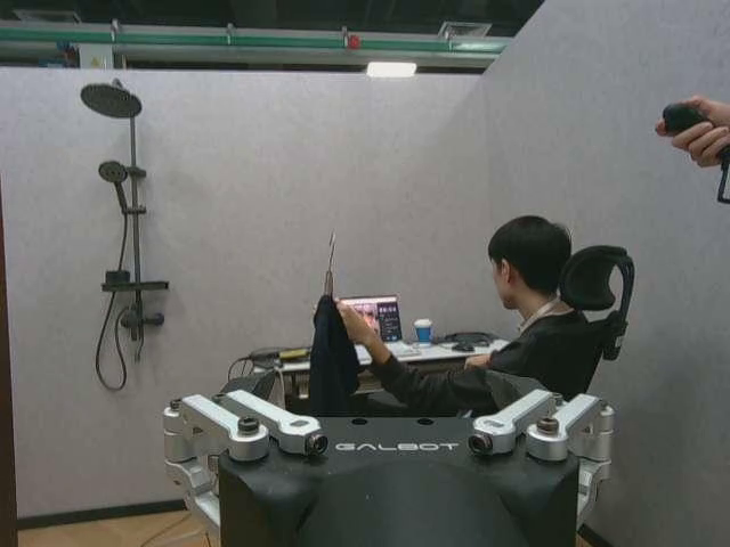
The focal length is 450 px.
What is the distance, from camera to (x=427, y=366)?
180.8 cm

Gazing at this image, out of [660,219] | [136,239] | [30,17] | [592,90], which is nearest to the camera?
[660,219]

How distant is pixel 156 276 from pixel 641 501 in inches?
84.87

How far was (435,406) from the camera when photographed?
3.724 ft

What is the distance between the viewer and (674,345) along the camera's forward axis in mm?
1277

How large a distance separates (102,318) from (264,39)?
2.77 meters

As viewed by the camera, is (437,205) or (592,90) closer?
(592,90)

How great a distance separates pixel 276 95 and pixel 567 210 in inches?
58.91

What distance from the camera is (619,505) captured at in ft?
5.02

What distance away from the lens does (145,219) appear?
215.8 cm

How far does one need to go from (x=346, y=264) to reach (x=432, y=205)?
55.9cm

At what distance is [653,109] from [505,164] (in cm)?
91.7

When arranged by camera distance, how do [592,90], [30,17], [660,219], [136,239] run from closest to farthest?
1. [660,219]
2. [592,90]
3. [136,239]
4. [30,17]

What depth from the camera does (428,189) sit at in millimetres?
2363

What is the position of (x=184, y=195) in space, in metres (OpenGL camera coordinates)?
(-0.862, 0.398, -2.188)

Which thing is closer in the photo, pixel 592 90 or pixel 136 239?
pixel 592 90

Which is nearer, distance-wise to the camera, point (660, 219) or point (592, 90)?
point (660, 219)

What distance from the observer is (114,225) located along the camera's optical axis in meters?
2.14

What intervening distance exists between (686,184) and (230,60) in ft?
11.80

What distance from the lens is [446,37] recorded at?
4121 millimetres

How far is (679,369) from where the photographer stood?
1268 millimetres

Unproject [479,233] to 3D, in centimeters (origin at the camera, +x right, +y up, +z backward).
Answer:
(64.1, 23.3, -239.4)

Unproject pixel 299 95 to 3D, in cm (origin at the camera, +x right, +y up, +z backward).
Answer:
(-30.9, 92.9, -228.1)
